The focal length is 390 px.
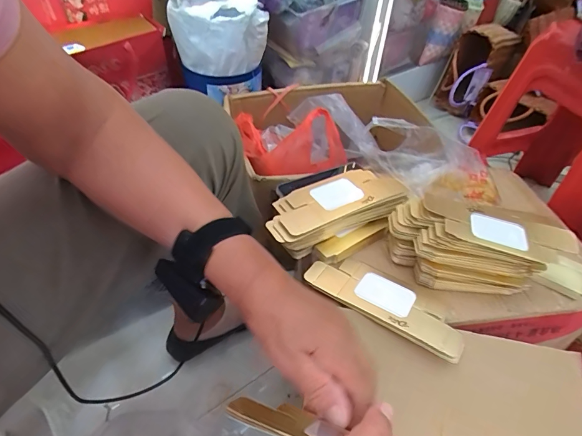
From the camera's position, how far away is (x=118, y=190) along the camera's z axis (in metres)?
0.339

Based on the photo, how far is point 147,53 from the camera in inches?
36.87

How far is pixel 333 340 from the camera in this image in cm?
30.8

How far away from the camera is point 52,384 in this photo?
656 mm

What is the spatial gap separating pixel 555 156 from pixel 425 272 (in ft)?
2.638

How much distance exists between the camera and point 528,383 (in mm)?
452

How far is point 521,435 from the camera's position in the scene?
0.436 metres

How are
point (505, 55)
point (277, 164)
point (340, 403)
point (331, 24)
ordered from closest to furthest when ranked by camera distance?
point (340, 403), point (277, 164), point (331, 24), point (505, 55)

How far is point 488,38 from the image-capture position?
1.237 m

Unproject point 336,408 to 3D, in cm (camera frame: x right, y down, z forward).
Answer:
(3.4, 14.6, 29.5)

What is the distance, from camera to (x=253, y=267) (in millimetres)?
332

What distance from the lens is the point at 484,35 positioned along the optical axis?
49.31 inches

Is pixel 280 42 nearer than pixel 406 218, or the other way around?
pixel 406 218

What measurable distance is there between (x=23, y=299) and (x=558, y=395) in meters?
0.581

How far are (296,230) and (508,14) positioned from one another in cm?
145.7

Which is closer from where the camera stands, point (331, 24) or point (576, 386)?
point (576, 386)

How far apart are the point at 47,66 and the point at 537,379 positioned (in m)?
0.575

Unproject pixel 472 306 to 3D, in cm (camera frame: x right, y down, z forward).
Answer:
(24.2, 11.7, 51.5)

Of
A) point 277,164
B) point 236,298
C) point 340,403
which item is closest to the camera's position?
point 340,403

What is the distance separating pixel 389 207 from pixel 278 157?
0.277 m

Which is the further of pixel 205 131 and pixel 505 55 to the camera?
pixel 505 55

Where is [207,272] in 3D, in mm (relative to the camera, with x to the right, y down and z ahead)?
(-73, 48, 338)

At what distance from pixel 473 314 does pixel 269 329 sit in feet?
1.067
